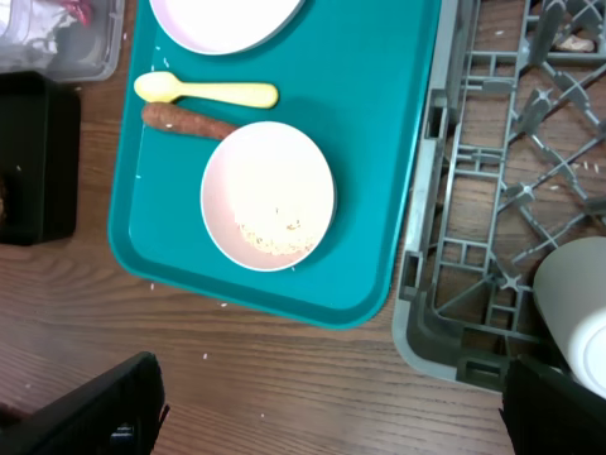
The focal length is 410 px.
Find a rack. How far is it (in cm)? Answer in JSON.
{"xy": [590, 139], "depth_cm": 29.8}
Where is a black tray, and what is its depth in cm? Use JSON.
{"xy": [20, 127], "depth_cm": 49.2}
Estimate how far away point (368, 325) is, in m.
0.354
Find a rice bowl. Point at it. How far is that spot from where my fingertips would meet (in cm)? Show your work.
Where the fingertips would meet: pixel (331, 376), depth ≈ 9.5 cm
Rice bowl: pixel (267, 196), depth ≈ 36.3 cm
Forward = object depth − fingertip depth = 36.3 − 9.5 = 26.8 cm
Right of the fingertips ≈ -5.7 cm
Down from the fingertips ≈ -6.0 cm
Distance = √(forward² + right² + down²) = √(26.8² + (-5.7)² + (-6.0)²) = 28.0 cm
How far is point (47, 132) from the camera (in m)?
0.423
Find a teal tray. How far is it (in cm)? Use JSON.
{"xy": [375, 151], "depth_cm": 34.7}
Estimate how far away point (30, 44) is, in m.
0.448
